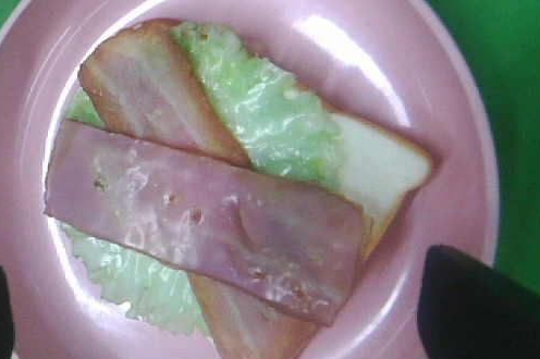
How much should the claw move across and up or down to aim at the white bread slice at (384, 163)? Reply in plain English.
Shift it 6.3 cm right and 0.3 cm up.

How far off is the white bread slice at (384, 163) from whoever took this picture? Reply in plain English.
Looks like 18.6 cm.

